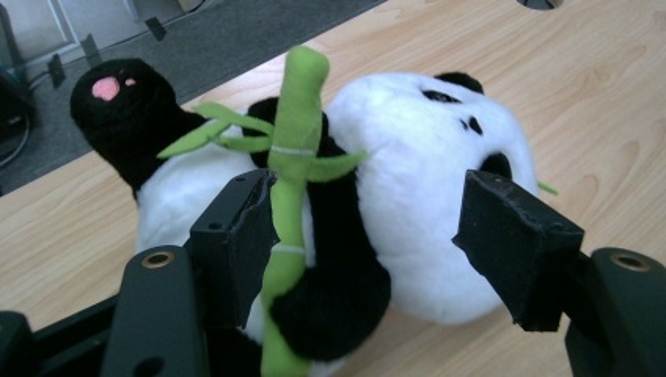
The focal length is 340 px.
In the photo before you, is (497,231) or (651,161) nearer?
(497,231)

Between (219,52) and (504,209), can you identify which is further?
(219,52)

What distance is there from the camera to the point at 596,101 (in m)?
0.280

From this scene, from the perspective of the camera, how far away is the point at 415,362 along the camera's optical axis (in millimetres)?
203

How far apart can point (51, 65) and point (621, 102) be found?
1665 mm

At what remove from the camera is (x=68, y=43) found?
1.304 metres

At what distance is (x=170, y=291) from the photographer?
60mm

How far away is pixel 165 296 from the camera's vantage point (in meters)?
0.059

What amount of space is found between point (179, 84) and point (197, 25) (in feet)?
0.969

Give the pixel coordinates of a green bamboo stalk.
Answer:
(294,157)

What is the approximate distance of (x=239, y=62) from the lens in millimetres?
1220

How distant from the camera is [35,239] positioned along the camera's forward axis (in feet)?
0.824

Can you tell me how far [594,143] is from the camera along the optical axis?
26.2 cm

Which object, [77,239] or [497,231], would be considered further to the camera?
[77,239]

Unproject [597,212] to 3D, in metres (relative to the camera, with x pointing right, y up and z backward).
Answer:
(0.186, -0.017, -0.237)

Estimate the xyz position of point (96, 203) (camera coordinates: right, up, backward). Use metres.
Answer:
(-0.183, -0.011, -0.262)

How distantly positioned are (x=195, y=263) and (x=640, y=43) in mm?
412

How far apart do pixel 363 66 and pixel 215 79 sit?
1.019 metres
